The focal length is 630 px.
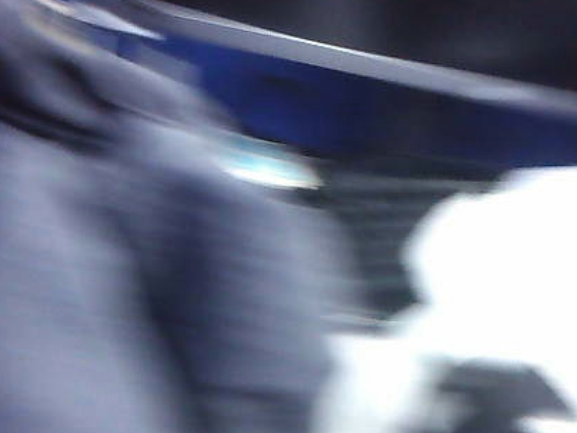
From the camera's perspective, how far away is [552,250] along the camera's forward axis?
0.39m

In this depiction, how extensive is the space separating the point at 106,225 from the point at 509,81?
0.39 meters

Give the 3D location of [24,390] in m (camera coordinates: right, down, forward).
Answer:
(-0.068, 0.045, 0.163)

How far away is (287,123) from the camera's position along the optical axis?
59.9 cm

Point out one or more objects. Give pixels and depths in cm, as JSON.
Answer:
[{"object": "clothes", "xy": [38, 375], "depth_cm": 16.6}, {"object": "pale backpack", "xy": [570, 334], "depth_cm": 34.4}]

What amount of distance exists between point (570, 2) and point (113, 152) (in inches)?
15.50

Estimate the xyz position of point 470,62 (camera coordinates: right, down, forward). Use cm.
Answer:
(13.9, -11.8, 49.6)

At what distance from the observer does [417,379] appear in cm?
37.9

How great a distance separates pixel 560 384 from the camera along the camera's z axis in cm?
32.3

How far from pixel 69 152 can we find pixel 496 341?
241mm

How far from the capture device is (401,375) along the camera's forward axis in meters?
0.39

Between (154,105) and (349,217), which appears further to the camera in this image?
(349,217)

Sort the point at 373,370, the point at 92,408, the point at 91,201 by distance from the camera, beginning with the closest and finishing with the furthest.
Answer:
the point at 92,408 → the point at 91,201 → the point at 373,370

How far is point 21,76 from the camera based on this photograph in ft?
0.85

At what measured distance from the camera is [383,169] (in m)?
0.57

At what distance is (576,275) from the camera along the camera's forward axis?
1.228ft

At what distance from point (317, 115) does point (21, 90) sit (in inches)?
14.52

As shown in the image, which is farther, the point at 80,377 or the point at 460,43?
the point at 460,43
